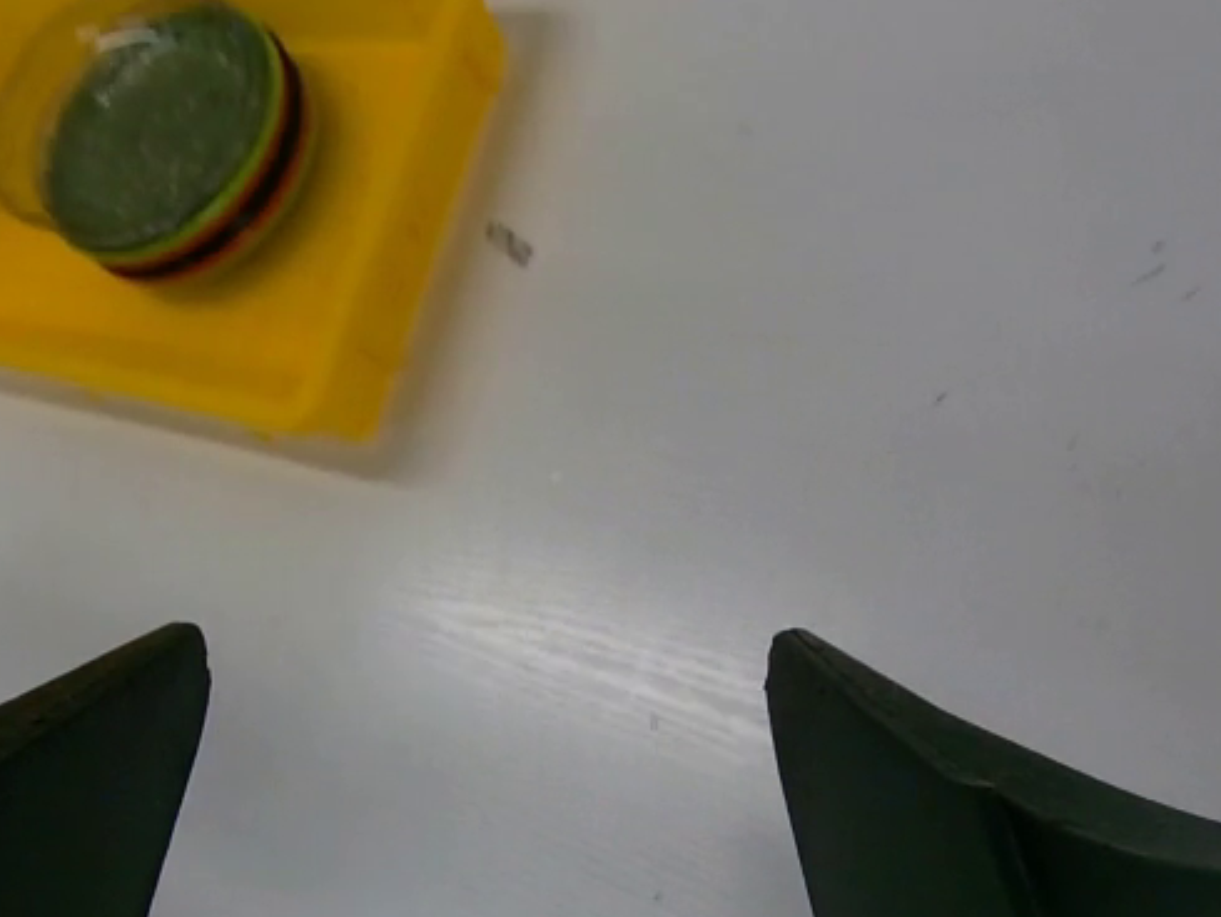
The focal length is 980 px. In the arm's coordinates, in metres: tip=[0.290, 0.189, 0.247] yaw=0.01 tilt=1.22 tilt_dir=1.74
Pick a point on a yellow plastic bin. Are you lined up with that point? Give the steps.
Yellow plastic bin: pixel (290, 345)
Spot straight below the gripper: (772, 763)
Offset right in the image ≈ -0.220 m
Offset up in the image ≈ 0.209 m
Image right, in the arm's axes = (cos(yaw), sin(yaw)) = (cos(0.01), sin(0.01)) = (1.000, 0.010)
Image up, in the arm's axes = (-sin(yaw), cos(yaw)) = (-0.010, 1.000)
Move = offset right × image right + offset up × image up = -0.220 × (1.000, 0.010) + 0.209 × (-0.010, 1.000) = (-0.222, 0.207) m
New position = tip + move = (0.290, 0.189) + (-0.222, 0.207) = (0.068, 0.396) m
Length of the move = √((-0.222)² + 0.207²) = 0.304 m
Lined up (within 0.02 m)? 0.304 ≥ 0.02, so no
